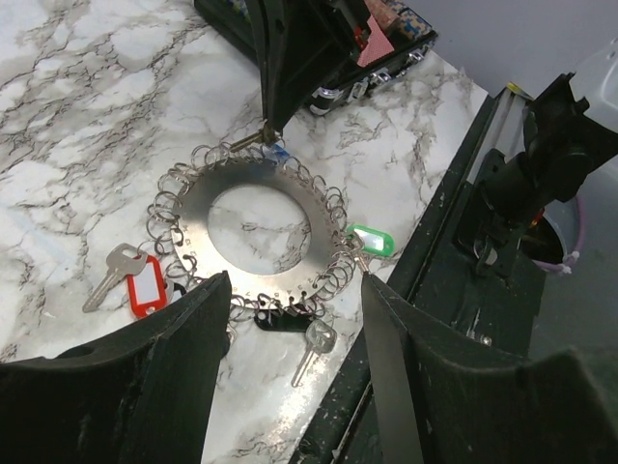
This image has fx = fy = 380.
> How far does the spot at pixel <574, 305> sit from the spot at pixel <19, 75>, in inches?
22.7 inches.
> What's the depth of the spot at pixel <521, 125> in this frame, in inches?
23.3 inches.
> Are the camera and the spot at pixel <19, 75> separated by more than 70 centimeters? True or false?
False.
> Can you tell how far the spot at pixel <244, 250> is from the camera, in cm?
30.0 centimeters.
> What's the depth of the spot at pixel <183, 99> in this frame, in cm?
35.6 centimeters.
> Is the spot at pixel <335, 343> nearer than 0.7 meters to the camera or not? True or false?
True.
